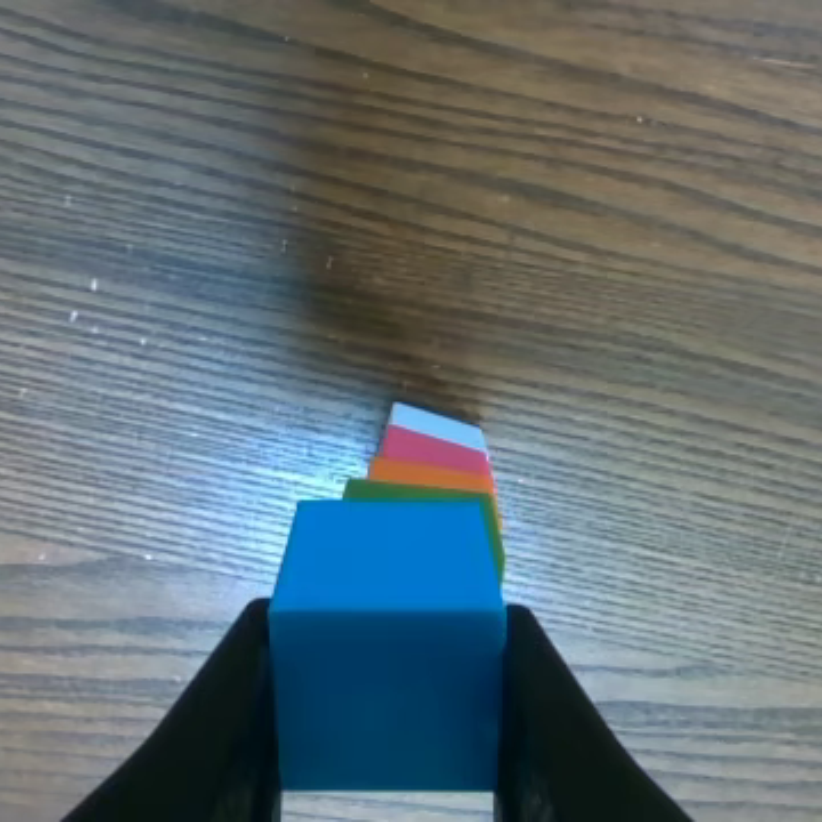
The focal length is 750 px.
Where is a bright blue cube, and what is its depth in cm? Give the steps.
Pixel: (384, 617)
Edges: (270, 645), (503, 645)
Apparent size = 503 - 270 = 233 px
Actual size ≈ 2.7 cm
Distance = focal length × actual size / apparent size = 750 × 2.7 / 233 = 8.7 cm
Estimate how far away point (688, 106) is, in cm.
19.0
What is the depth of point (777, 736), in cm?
22.8
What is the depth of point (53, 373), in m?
0.21
